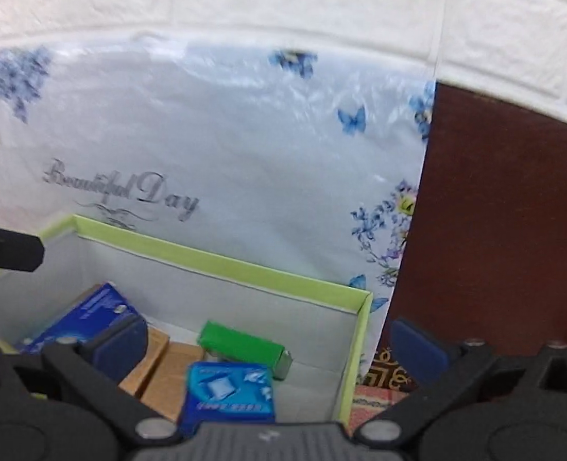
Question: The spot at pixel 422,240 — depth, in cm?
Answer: 25.3

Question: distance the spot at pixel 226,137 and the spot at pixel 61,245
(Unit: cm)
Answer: 19.2

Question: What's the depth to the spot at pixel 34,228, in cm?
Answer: 35.3

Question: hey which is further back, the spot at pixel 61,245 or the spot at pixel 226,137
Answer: spot at pixel 61,245

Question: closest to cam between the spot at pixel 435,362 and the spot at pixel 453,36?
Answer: spot at pixel 435,362

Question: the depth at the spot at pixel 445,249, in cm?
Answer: 25.1

